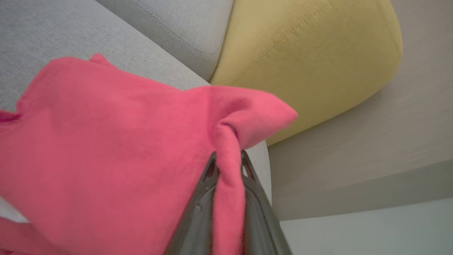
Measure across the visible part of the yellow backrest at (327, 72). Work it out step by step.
True size ≈ 42.8 cm
Endpoints: (214, 72), (395, 72)
Apparent size = 395 - 214 = 181 px
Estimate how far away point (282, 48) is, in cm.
35.5
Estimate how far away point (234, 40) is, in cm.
48.4
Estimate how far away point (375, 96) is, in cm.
42.9
